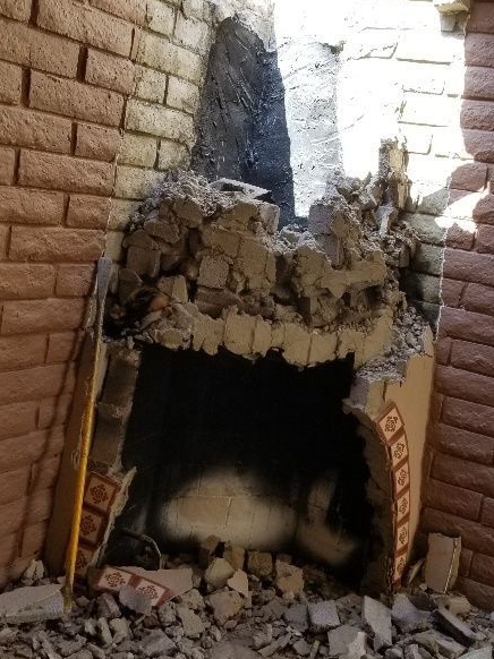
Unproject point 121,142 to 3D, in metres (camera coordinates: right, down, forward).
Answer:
(-0.45, -0.68, 3.05)

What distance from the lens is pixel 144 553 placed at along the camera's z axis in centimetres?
347

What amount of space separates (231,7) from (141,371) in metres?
1.59

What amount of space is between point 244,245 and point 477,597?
1.78 meters

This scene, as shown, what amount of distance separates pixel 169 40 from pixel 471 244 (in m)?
1.46

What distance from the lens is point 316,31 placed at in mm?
3740

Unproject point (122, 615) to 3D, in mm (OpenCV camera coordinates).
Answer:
(-453, 1047, 3104)

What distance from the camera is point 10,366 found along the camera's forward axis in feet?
9.24

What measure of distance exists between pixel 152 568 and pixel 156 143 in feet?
5.57

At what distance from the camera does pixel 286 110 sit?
3.76 meters

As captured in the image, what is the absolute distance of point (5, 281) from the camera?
2.70 meters

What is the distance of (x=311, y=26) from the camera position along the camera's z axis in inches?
148

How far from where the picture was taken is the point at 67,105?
9.06ft

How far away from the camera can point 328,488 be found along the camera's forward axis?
368 centimetres

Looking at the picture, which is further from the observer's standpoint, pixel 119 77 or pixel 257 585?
pixel 257 585

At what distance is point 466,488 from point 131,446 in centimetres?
141

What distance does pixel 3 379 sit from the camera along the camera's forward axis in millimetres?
2803

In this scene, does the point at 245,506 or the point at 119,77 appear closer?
the point at 119,77

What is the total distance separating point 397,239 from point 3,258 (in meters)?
1.64

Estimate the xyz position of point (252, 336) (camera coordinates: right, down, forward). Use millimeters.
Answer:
(21, 28, 3239)

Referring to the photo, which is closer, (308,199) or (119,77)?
(119,77)
